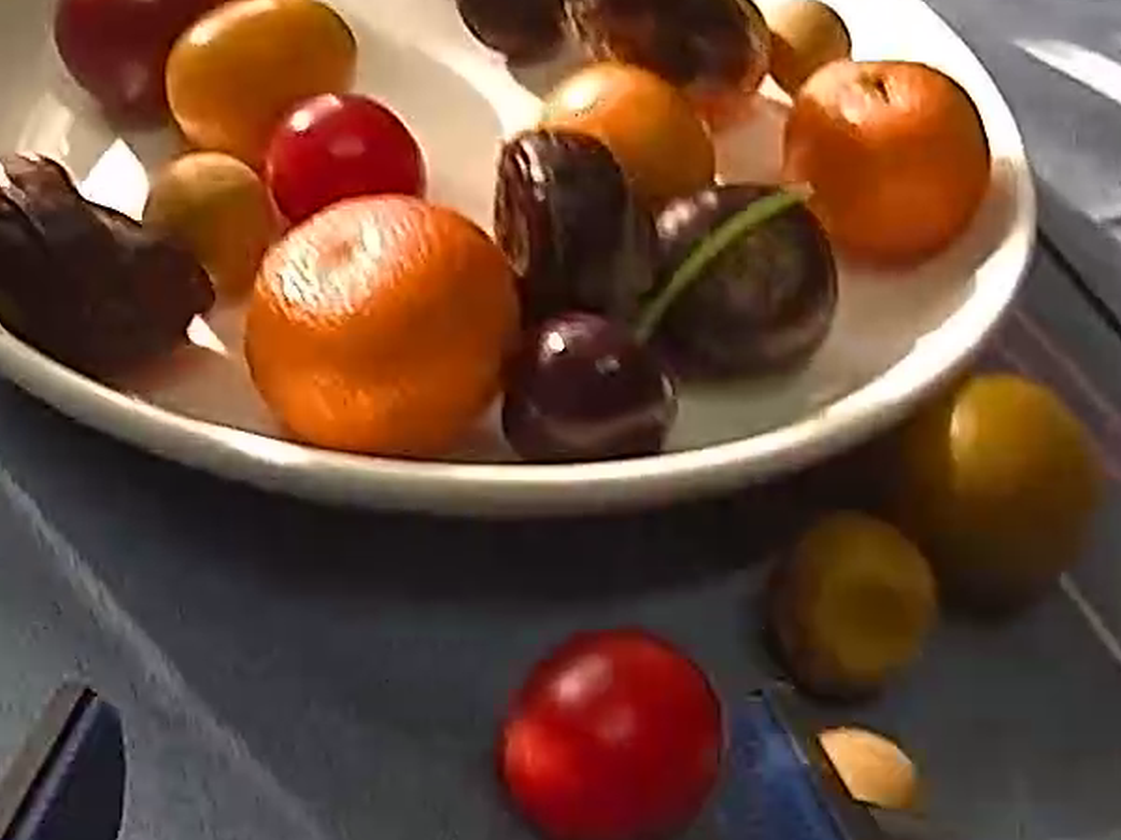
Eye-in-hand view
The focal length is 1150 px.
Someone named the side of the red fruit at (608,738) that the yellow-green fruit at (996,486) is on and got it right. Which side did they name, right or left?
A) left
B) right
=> B
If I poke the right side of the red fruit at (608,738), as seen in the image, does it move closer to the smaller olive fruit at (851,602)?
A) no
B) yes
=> A
